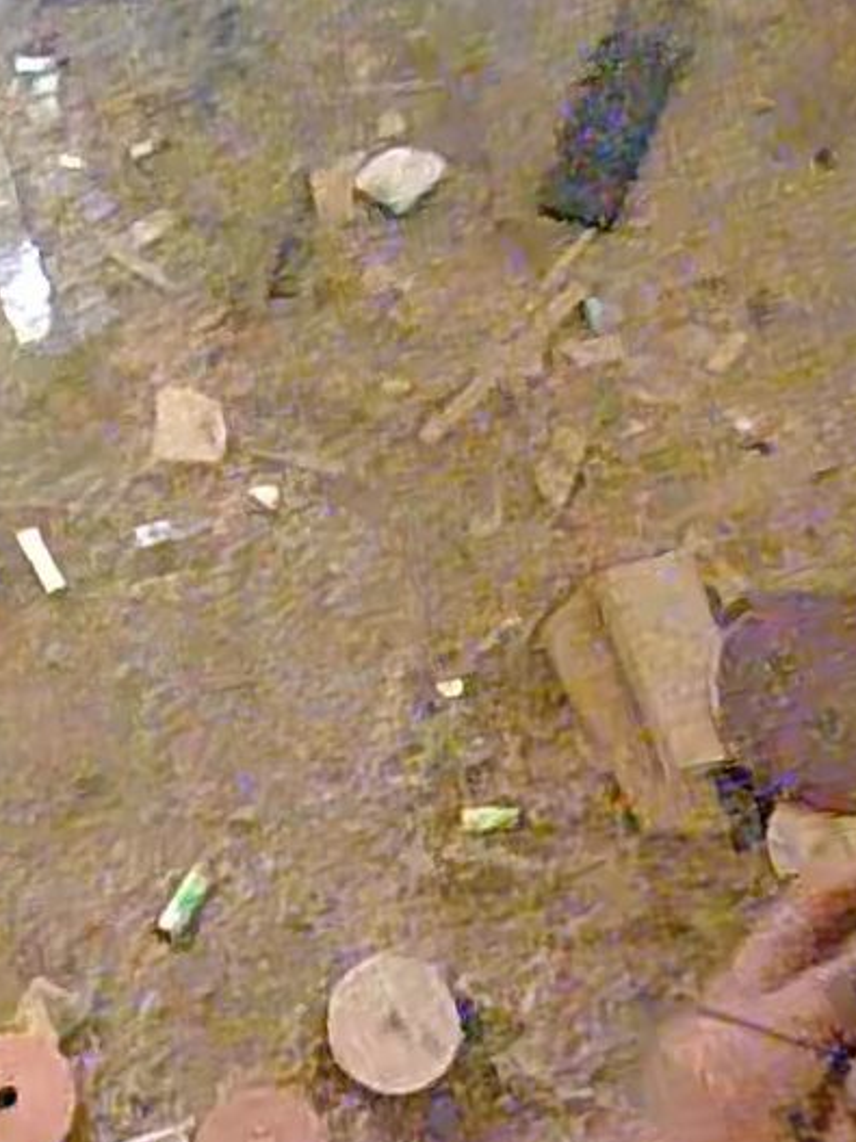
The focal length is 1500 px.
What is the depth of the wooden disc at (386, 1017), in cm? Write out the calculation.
Edges: (394, 953), (394, 1098)
Real size ≈ 5.8 cm
Apparent size = 1098 - 953 = 145 px
Depth = focal length * real size / apparent size = 1500 * 5.8 / 145 = 60.0 cm
